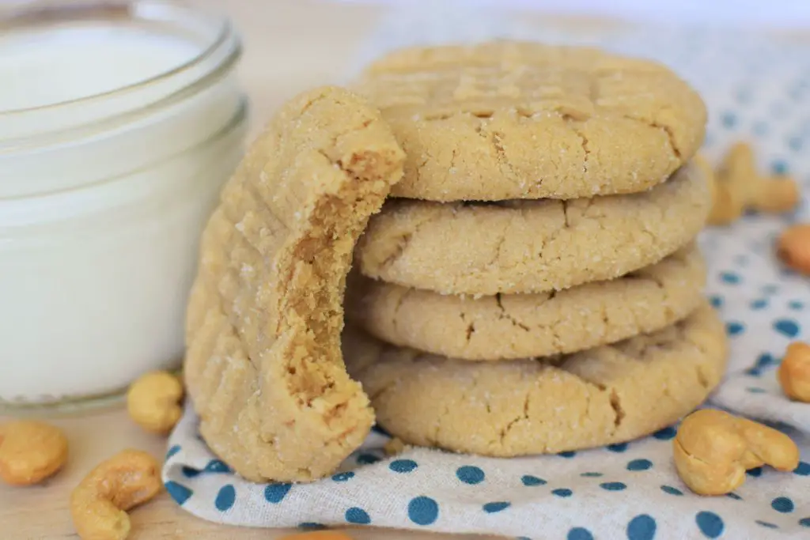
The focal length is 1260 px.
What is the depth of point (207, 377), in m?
0.245
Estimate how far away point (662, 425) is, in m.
0.245
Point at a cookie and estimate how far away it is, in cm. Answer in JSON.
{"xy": [289, 292], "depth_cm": 22.3}
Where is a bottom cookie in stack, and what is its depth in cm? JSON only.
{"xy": [541, 392], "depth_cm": 24.1}
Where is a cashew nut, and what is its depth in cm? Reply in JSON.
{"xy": [728, 451], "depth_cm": 22.4}
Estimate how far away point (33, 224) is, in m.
0.249
